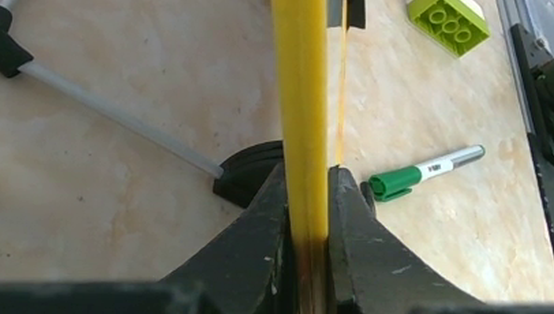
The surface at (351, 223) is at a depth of 10.6cm.
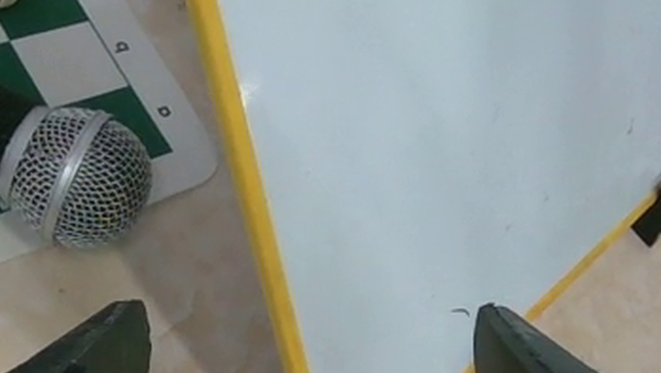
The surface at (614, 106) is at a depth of 36.9cm.
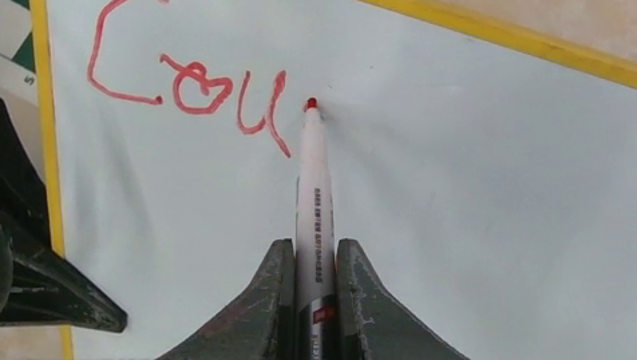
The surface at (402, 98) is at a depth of 18.2cm.
